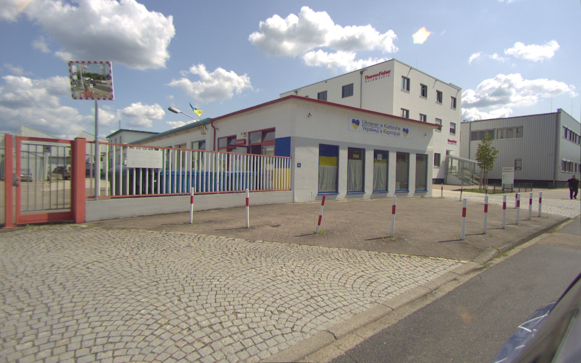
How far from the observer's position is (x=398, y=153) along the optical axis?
21464mm

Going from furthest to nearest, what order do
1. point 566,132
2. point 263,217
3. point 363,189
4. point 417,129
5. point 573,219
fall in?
point 566,132
point 417,129
point 363,189
point 573,219
point 263,217

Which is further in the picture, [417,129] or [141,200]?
[417,129]

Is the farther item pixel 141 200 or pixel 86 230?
pixel 141 200

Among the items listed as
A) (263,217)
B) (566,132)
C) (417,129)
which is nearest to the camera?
(263,217)

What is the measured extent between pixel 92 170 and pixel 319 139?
927 centimetres

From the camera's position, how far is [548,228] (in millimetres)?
8880

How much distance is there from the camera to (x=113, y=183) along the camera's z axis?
895 centimetres

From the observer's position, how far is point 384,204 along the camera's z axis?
13.4 m

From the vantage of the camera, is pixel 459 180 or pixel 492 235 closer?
pixel 492 235

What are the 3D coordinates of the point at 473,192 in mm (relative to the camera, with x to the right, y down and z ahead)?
(15703, 1145, 25213)

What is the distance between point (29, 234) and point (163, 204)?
323 cm

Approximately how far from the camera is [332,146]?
14.8 m

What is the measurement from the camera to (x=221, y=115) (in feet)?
58.7

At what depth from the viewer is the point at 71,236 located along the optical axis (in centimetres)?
614

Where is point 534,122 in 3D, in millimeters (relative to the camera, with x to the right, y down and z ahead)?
(36737, -7954, 44443)

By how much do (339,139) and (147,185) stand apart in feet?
30.6

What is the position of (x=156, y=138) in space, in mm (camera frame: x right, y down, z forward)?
(-12759, -3692, 29390)

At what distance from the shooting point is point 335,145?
14.8m

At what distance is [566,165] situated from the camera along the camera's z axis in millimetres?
44490

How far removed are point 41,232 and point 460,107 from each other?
49.2m

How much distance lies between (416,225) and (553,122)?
49602 mm

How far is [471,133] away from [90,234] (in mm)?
57815
